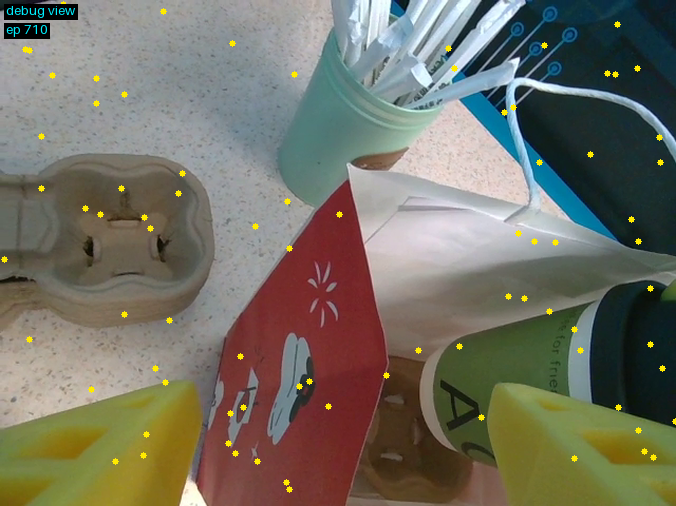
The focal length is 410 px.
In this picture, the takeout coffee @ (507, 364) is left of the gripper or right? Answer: right
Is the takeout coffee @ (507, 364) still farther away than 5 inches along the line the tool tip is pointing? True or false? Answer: false
